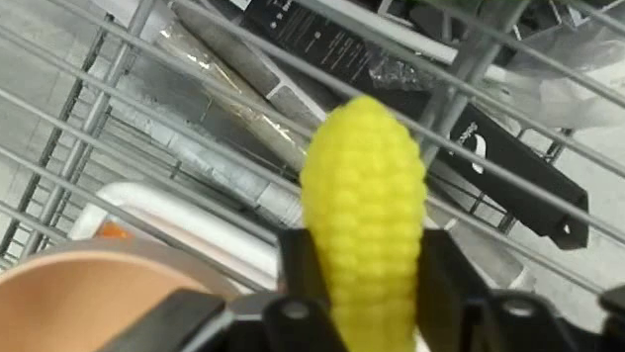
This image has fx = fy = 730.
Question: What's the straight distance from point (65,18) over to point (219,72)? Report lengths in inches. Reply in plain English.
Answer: That's roughly 10.7 inches.

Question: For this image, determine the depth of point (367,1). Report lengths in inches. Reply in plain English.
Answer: The camera is 27.6 inches from point (367,1).

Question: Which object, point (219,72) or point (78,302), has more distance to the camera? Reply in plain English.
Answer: It would be point (219,72).

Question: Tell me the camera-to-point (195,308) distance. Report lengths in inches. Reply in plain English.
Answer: Around 5.1 inches.

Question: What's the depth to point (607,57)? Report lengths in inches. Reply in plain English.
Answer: That's 25.7 inches.

